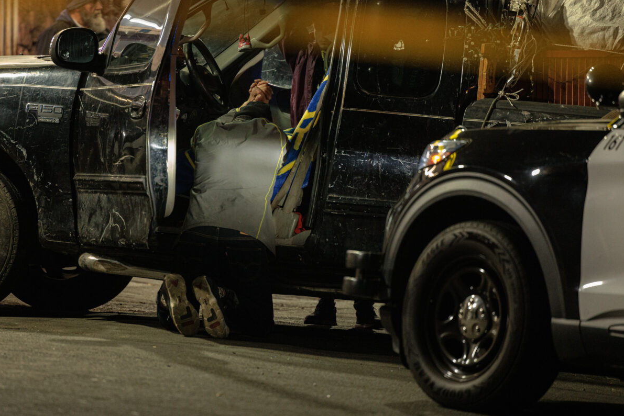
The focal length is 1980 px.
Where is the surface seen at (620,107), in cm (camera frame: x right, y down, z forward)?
(119, -39, 771)

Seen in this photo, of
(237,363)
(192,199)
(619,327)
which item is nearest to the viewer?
(619,327)

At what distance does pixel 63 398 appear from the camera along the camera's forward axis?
756cm

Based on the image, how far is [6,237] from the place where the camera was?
39.0ft

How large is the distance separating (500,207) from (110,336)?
3.47m

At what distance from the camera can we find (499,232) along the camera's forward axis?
26.7ft

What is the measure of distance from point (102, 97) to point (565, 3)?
282 cm

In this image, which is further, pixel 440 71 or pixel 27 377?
pixel 440 71

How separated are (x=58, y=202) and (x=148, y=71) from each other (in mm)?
1054

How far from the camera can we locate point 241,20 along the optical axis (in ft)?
45.2

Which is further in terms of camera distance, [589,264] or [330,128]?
[330,128]

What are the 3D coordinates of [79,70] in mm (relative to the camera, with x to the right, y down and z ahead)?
(-1410, -837, 12042)

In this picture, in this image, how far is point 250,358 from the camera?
10175mm

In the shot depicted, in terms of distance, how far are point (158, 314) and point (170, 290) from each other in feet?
2.08

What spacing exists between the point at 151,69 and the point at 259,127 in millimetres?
912

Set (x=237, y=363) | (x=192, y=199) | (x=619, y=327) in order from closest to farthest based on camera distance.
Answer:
(x=619, y=327) < (x=237, y=363) < (x=192, y=199)

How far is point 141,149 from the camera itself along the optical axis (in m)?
11.3

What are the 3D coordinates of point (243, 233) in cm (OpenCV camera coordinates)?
(-40, 15, 1149)

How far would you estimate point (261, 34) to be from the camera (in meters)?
13.8

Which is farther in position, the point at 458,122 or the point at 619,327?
the point at 458,122

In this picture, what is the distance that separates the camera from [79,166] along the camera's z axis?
11.9 m

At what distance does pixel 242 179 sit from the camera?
38.5ft

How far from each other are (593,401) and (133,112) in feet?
11.2
